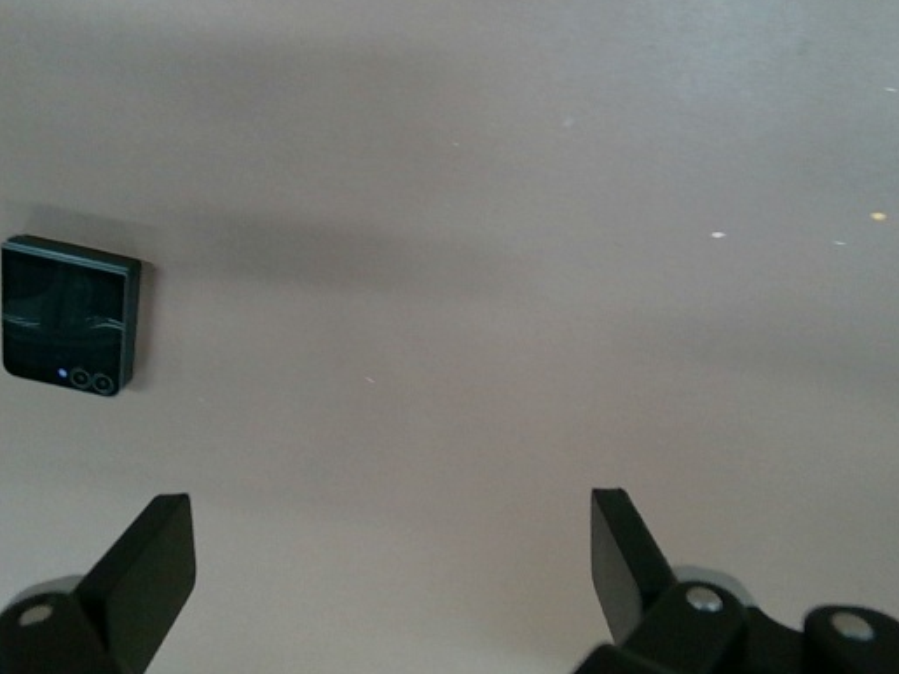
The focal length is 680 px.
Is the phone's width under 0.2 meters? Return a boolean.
True
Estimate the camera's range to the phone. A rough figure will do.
Approx. 0.37 meters
